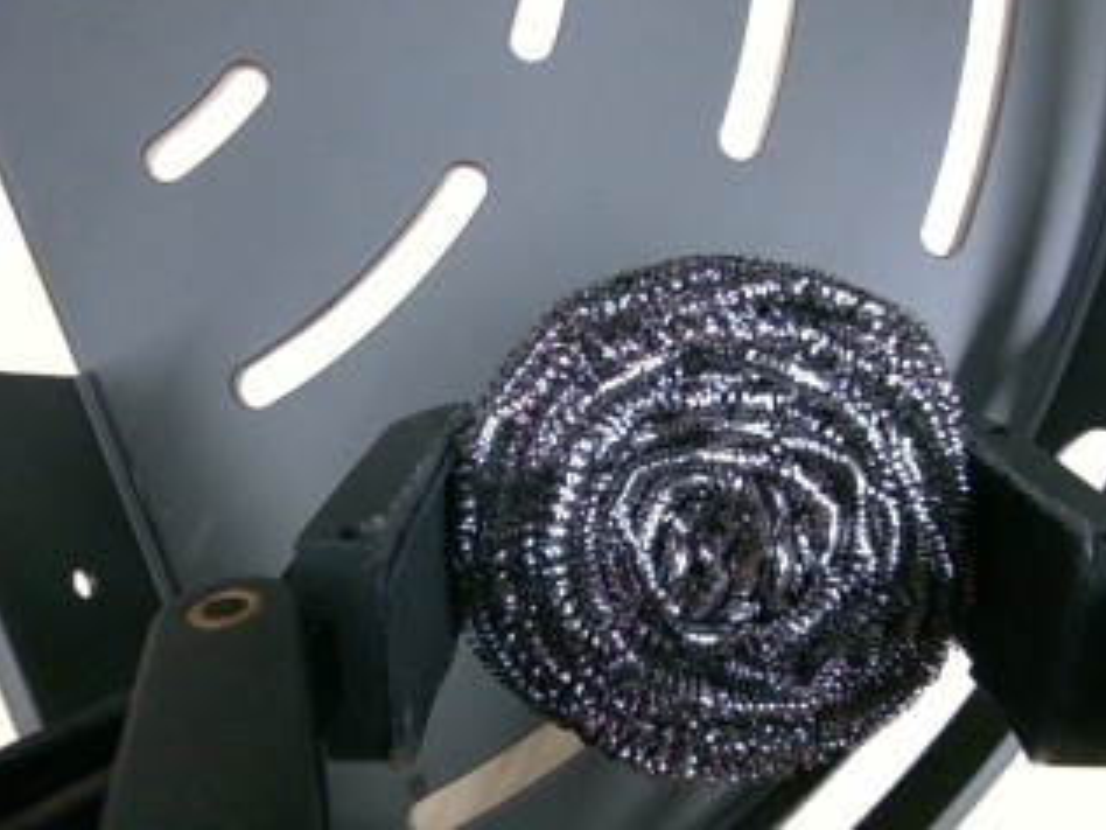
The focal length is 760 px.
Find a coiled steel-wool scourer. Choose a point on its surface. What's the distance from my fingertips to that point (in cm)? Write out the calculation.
Where the fingertips would meet: pixel (691, 460), depth ≈ 11.4 cm
Coiled steel-wool scourer: pixel (712, 478), depth ≈ 7.7 cm
Ahead = object depth - fingertip depth = 7.7 - 11.4 = -3.7 cm
Right of the fingertips ≈ -0.1 cm
Down from the fingertips ≈ -0.1 cm
Straight-line distance = √(ahead² + right² + down²) = √((-3.7)² + (-0.1)² + (-0.1)²) = 3.7 cm
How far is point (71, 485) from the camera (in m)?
0.115
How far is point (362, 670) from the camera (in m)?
0.069
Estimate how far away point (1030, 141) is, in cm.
13.8
